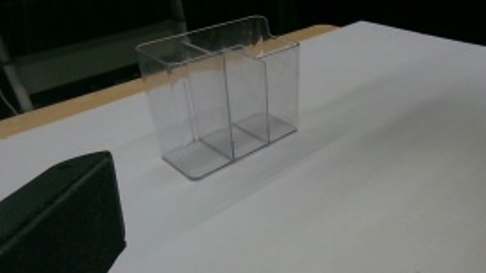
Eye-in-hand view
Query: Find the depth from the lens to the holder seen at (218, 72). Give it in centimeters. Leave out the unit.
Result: 29.7
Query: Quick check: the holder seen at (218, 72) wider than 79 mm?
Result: yep
